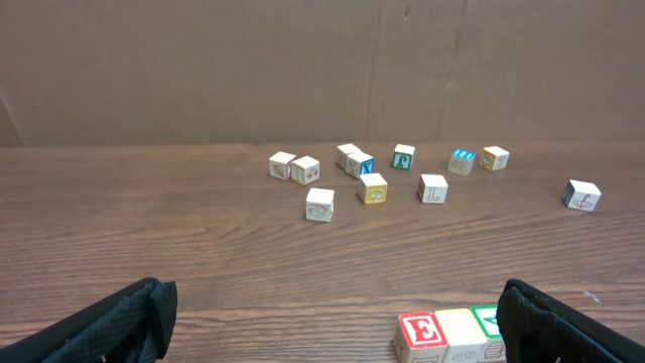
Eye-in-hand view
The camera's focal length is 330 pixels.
Looking at this photo, is the plain cardboard wall @ (301,70) farther from the camera than the spot at (602,232)?
Answer: Yes
Looking at this photo, is the spot at (336,316) farther from the camera than the spot at (94,84)?
Answer: No
does the spot at (536,54) sit further than 81 cm away from the lens
Answer: No
dist the spot at (292,25) to the spot at (336,316)? Tell me briefly.
Answer: About 44.7 cm apart.
What's the camera's distance to the spot at (247,47)? Tell me briefly.
Answer: Close to 54.0 cm.
Camera distance of the spot at (41,102)? Tell me briefly.
Answer: Roughly 55.3 cm from the viewpoint.
